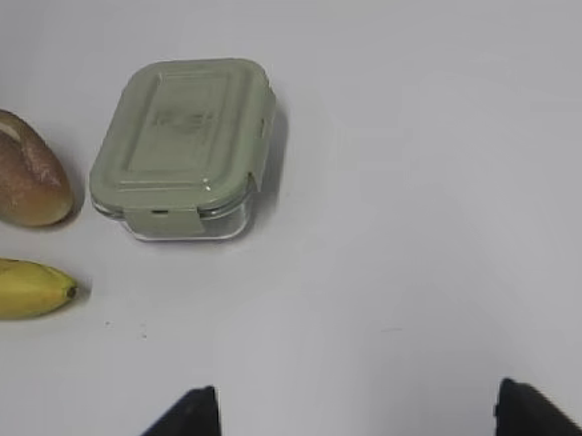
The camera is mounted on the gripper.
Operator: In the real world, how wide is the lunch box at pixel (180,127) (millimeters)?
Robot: roughly 109 mm
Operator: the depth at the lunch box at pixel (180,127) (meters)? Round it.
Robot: 0.43 m or so.
